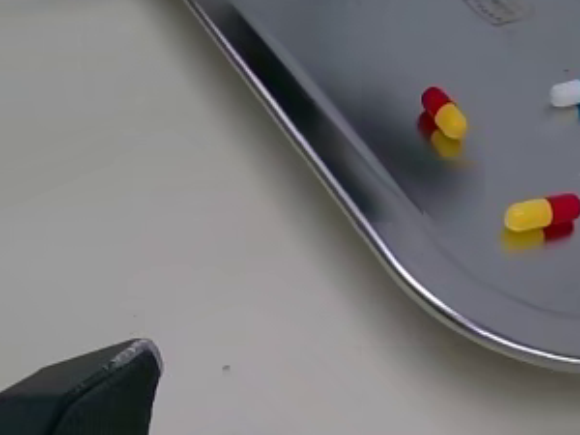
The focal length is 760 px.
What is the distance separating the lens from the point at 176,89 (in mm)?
253

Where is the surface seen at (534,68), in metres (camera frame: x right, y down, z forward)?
(0.082, -0.049, 0.254)

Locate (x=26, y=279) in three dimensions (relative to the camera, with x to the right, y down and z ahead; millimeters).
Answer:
(-66, 16, 195)

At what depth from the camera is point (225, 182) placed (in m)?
0.220

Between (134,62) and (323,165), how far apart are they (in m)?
0.109

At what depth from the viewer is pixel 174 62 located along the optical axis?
0.866ft

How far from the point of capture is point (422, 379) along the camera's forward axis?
163 mm

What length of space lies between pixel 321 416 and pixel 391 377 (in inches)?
0.73

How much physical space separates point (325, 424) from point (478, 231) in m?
0.071

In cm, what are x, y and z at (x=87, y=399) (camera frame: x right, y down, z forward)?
(-2.1, 1.9, 7.8)

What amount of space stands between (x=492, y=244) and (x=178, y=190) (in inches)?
3.45

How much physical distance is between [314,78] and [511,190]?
7.7cm

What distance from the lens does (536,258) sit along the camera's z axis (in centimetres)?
18.8

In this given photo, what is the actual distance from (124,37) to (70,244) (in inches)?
3.89

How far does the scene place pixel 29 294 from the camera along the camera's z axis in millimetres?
191

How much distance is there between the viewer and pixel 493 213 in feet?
0.660

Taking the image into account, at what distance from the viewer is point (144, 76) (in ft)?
0.847

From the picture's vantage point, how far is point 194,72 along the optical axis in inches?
10.21
